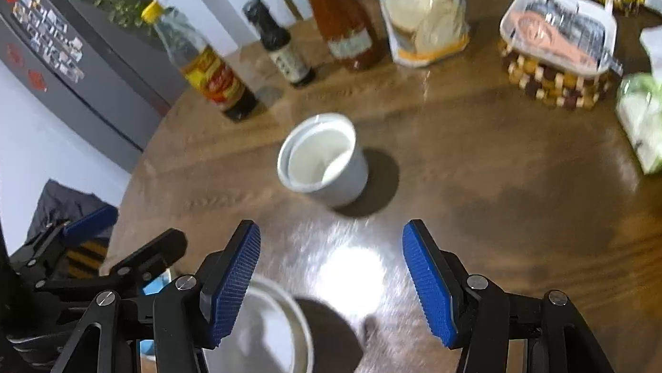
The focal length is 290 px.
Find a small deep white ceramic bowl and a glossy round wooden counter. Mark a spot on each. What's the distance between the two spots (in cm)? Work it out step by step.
Small deep white ceramic bowl: at (323, 166), depth ≈ 34.2 cm
Glossy round wooden counter: at (502, 185), depth ≈ 24.7 cm
Offset in the image plane ≈ 17.4 cm
Depth offset = 34.2 - 24.7 = 9.5 cm
Straight-line distance = √(offset in the image plane² + depth offset²) = √(17.4² + 9.5²) = 19.8 cm
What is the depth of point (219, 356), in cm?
26.1
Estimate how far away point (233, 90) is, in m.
0.446
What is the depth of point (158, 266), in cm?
12.6
